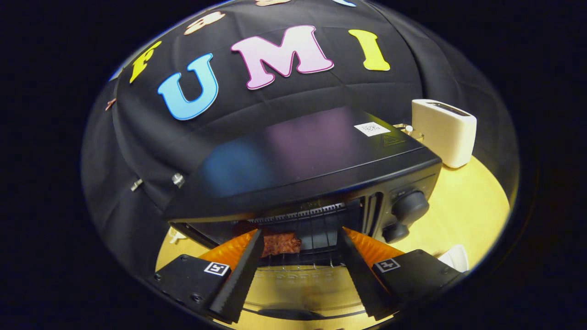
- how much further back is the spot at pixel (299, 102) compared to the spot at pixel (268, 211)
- 42.4 centimeters
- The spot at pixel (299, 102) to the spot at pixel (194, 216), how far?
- 55.6 centimeters
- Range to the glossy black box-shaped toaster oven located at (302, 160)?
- 13.6 centimeters
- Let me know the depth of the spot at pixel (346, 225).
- 23.3 centimeters
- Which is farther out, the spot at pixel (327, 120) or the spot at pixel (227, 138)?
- the spot at pixel (227, 138)
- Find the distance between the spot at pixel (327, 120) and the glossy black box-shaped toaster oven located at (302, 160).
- 11.3 centimeters
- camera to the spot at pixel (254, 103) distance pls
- 51.7 centimeters
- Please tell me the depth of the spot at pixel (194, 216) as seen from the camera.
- 11.8 centimeters
